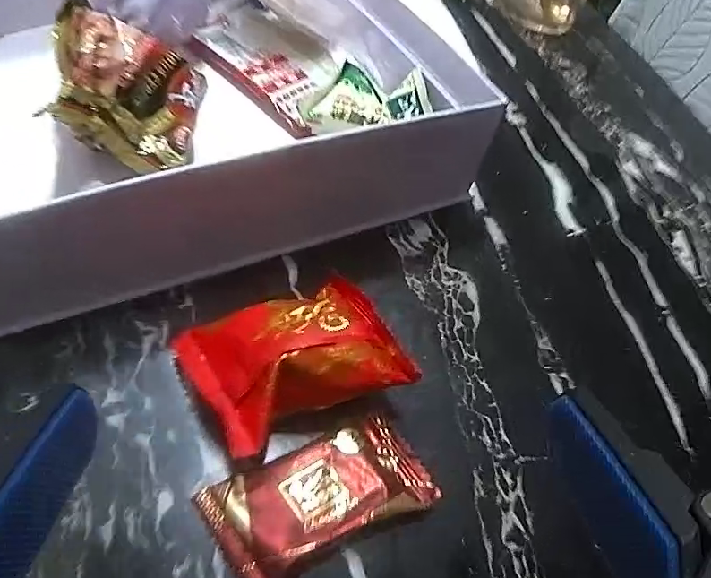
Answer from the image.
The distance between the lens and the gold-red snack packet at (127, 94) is 20 centimetres.
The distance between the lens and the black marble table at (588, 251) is 26 centimetres.
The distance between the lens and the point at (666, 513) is 7 centimetres.
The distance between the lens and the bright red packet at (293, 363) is 16 centimetres.
